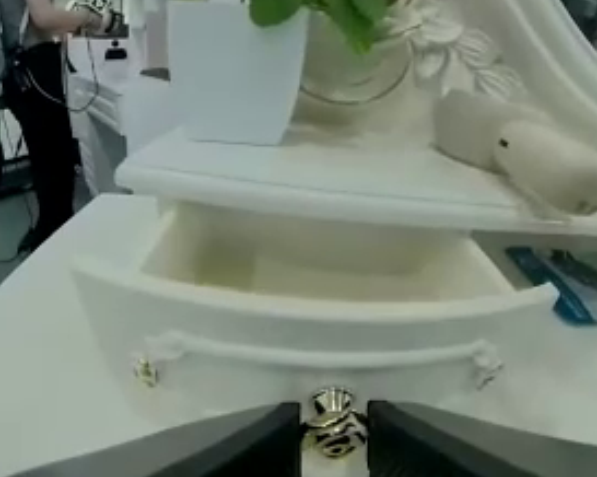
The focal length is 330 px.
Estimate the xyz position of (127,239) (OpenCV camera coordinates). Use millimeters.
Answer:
(-132, 0, 245)

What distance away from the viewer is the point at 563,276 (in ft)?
0.80

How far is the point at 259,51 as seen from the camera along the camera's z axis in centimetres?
14.2

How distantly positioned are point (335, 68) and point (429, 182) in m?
0.12

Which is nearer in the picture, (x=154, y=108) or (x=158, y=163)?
(x=158, y=163)

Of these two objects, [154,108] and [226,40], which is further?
[154,108]

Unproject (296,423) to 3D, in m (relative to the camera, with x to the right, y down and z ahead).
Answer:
(-0.001, 0.055, 0.091)

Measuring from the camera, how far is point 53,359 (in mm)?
148

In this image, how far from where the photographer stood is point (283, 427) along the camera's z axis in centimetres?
8.4

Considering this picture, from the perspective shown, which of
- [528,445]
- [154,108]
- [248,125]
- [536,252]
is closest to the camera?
[528,445]

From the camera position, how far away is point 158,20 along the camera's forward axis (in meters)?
1.51

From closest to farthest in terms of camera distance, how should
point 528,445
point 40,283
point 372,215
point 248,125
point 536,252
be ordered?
point 528,445
point 372,215
point 248,125
point 40,283
point 536,252

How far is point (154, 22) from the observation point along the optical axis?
4.988 feet

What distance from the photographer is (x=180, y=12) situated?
13.1cm

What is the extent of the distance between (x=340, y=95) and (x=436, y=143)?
78 mm

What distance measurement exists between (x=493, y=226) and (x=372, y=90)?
14.0cm

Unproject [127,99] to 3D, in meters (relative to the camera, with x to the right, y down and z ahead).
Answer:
(-0.621, -0.500, 1.096)

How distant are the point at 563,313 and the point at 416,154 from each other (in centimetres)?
17.4

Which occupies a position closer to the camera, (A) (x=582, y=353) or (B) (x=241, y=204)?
(B) (x=241, y=204)

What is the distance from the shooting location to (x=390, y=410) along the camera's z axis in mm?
88

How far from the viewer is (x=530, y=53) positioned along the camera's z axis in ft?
0.64

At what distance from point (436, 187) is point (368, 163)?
0.124ft

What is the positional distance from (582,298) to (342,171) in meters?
0.24
